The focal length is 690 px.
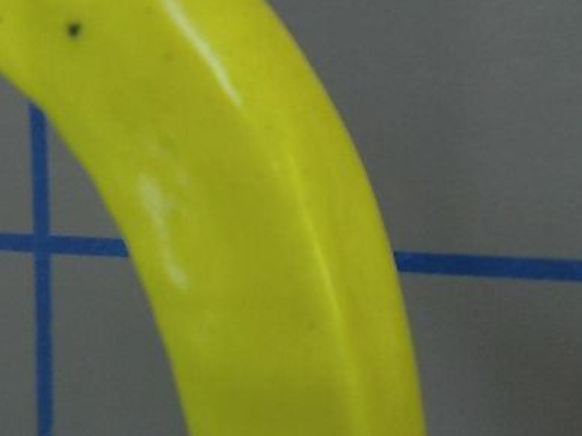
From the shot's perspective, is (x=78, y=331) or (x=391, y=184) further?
(x=78, y=331)

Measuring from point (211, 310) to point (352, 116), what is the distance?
25.0cm

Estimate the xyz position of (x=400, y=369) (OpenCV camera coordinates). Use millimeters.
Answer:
(16, 22, 102)

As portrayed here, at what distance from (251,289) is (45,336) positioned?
1.054 feet

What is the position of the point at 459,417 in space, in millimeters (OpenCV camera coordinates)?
(79, 93, 336)

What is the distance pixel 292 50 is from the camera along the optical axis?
0.331ft

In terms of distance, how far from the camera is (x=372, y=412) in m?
0.095

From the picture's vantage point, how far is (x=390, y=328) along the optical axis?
101 mm

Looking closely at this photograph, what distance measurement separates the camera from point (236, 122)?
9.0 cm

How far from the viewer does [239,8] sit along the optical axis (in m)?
0.096

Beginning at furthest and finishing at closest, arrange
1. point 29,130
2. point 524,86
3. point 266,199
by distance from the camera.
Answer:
point 29,130 > point 524,86 > point 266,199

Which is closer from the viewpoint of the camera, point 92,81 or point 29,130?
point 92,81

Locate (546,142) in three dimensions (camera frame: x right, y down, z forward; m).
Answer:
(0.115, -0.034, 0.315)

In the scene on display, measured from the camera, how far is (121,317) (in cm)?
37.0

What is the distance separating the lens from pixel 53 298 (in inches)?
14.87

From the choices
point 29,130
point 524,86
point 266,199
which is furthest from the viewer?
point 29,130

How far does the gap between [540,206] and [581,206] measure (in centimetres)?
1.7

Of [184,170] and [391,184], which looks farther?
[391,184]

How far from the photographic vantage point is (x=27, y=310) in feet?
1.253

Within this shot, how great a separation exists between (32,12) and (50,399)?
0.330 meters

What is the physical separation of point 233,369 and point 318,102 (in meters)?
0.039

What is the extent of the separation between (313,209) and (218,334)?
21 millimetres

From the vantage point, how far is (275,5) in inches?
13.21
